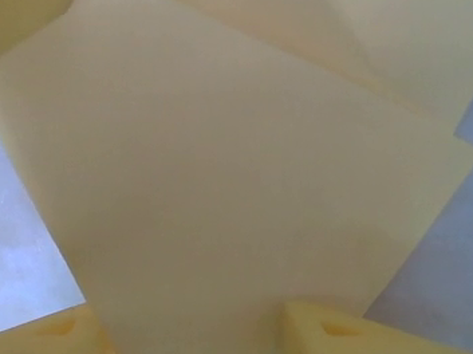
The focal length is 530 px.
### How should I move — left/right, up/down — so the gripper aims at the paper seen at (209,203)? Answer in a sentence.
Getting the TCP in line with the paper seen at (209,203) takes 0.2 cm to the right and 1.8 cm up.

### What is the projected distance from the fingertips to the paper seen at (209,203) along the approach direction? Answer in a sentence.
The axial distance from the jaws to the paper seen at (209,203) is 1.2 cm.

